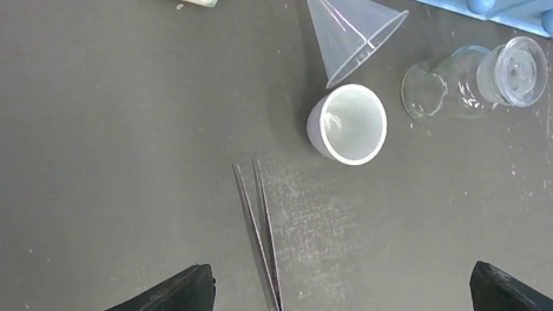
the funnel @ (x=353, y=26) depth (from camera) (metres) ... 0.255
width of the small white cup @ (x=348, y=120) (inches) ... 1.8
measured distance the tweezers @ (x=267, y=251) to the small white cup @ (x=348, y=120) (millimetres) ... 97
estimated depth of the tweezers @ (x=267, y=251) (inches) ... 11.4
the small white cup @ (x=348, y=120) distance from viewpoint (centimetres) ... 29.0
